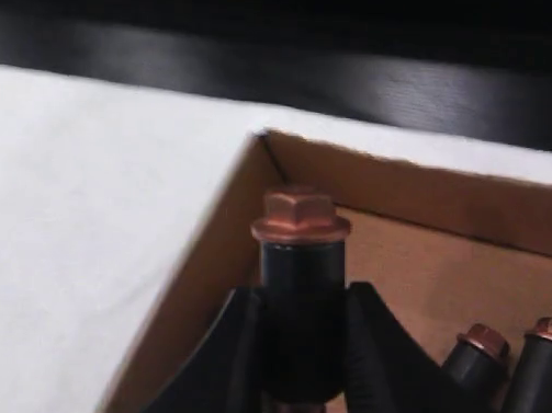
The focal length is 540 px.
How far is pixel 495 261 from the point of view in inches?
9.72

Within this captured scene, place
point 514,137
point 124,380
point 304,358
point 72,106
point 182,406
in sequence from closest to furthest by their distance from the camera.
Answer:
point 182,406 → point 304,358 → point 124,380 → point 514,137 → point 72,106

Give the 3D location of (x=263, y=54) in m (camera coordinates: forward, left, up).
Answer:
(0.369, 0.008, 0.105)

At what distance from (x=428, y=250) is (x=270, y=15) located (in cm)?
22.3

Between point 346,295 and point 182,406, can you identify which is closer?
point 182,406

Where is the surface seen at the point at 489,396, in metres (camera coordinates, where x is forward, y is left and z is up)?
(0.214, -0.085, -0.075)

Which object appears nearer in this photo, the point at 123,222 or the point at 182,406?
the point at 182,406

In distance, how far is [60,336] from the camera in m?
0.261

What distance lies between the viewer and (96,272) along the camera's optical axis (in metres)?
0.278

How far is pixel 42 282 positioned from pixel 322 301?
0.216 m

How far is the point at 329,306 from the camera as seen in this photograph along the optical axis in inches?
4.31

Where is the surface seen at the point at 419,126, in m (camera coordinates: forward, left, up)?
(0.299, -0.081, 0.045)

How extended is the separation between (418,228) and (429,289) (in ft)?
0.108

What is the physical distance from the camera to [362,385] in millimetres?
107

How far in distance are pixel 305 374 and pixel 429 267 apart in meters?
0.157

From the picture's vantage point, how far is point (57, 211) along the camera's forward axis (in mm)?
309

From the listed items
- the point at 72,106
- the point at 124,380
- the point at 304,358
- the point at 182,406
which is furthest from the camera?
the point at 72,106

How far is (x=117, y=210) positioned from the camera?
0.298m

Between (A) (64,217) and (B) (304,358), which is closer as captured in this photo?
(B) (304,358)

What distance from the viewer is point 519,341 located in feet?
0.742

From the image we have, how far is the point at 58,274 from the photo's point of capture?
11.12 inches

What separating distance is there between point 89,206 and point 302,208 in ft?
0.739

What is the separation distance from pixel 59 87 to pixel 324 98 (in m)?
0.188
